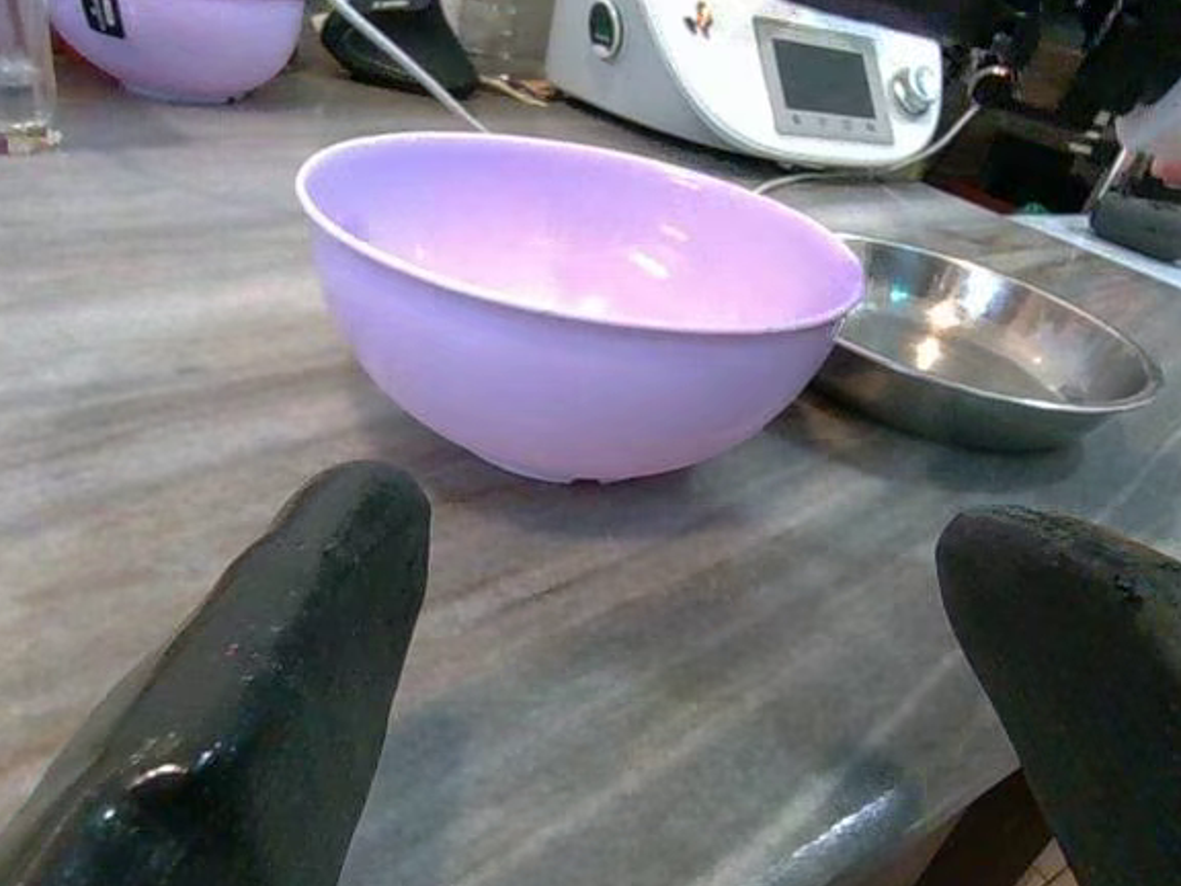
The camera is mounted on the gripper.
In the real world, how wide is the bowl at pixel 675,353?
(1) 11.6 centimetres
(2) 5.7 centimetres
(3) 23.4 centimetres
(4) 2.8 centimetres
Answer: 1
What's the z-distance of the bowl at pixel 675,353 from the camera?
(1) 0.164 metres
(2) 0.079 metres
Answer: 1
